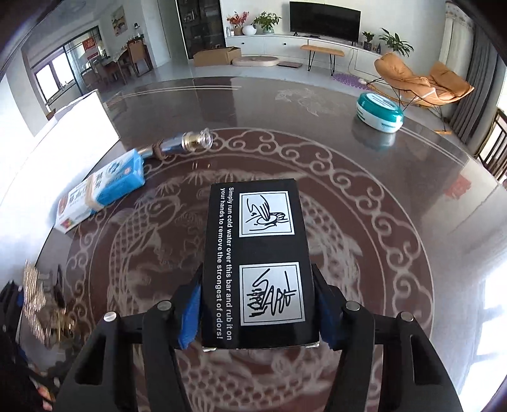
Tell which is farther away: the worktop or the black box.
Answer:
worktop
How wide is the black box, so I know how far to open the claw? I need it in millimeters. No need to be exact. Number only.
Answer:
53
